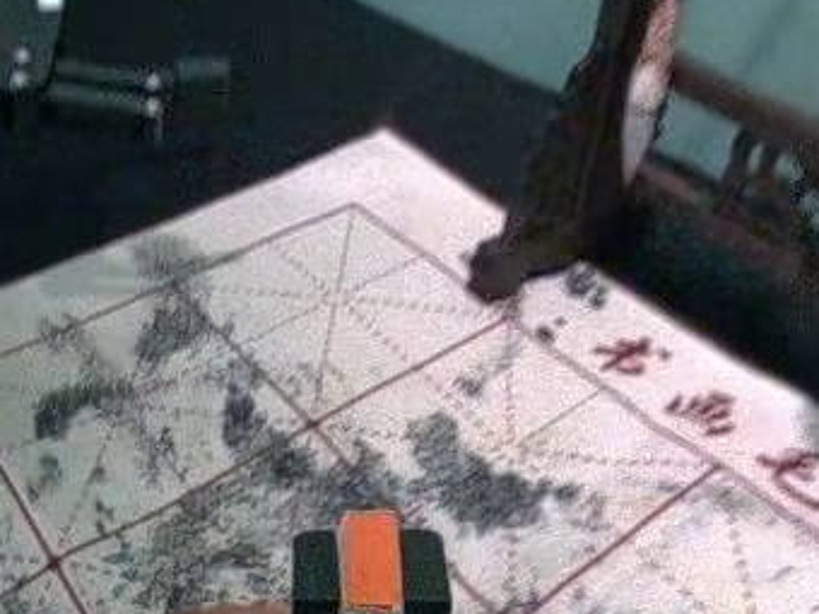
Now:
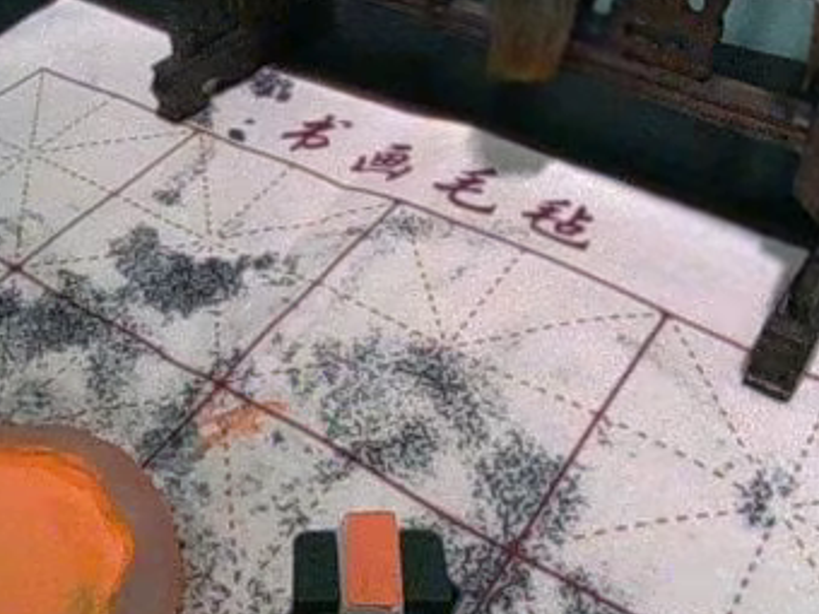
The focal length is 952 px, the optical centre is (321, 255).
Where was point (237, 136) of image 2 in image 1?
[546, 335]
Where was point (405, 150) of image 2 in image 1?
[727, 404]
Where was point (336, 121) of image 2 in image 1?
[652, 348]
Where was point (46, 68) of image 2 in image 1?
[359, 205]
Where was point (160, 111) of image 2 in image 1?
[470, 286]
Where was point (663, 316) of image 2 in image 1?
out of view
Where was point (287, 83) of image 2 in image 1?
[602, 288]
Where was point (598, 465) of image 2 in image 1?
out of view
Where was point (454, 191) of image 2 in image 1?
[780, 470]
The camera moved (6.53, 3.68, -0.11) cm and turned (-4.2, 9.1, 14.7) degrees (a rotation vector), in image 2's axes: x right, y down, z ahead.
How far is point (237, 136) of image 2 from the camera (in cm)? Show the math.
Same point in image 1: (546, 335)
Lens distortion: small
Corrected for the turn = (546, 335) rotated by (4.2, -9.1, -14.7) degrees = (396, 225)
Disparity in x = 396 − 237 = 159 px
Pixels from centre = 396 − 321 = 75 px
Depth = (focal length × move right − pixels from centre × move ahead) / disparity = (952 × 6.53 − 75 × (-0.11)) / 159 = (6216.56 − (-8.25)) / 159 = 6224.81 / 159 = 39.1 cm
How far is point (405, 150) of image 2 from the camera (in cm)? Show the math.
Same point in image 1: (727, 404)
Lens distortion: small
Corrected for the turn = (727, 404) rotated by (4.2, -9.1, -14.7) degrees = (572, 245)
Disparity in x = 572 − 405 = 167 px
Pixels from centre = 572 − 321 = 251 px
Depth = (focal length × move right − pixels from centre × move ahead) / disparity = (952 × 6.53 − 251 × (-0.11)) / 167 = (6216.56 − (-27.61)) / 167 = 6244.17 / 167 = 37.4 cm
